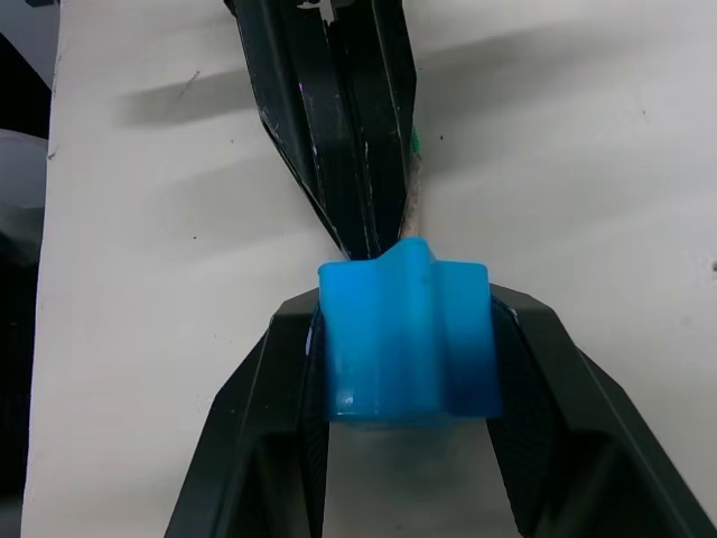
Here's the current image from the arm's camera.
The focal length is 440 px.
[request] Which one is closer to the lens, pixel (589, 247) or pixel (229, 166), in this image?
[reply] In the depth comparison of pixel (589, 247) and pixel (229, 166), the closer one is pixel (589, 247).
[request] What's the camera depth reading for pixel (381, 438)? Give it in millimetres.
[reply] From the look of it, pixel (381, 438) is 87 mm from the camera.
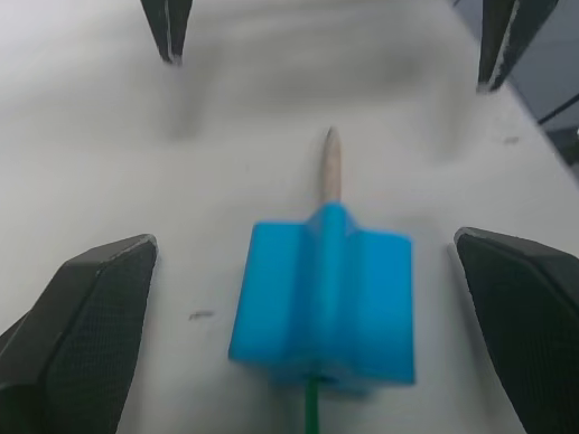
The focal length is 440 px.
[request] Which one is closer to the lens, pixel (360, 407) or pixel (197, 119), in this image?
[reply] In the depth comparison of pixel (360, 407) and pixel (197, 119), the closer one is pixel (360, 407).
[request] What's the camera depth reading for pixel (287, 11)? Give it in millimetres.
[reply] From the look of it, pixel (287, 11) is 157 mm from the camera.
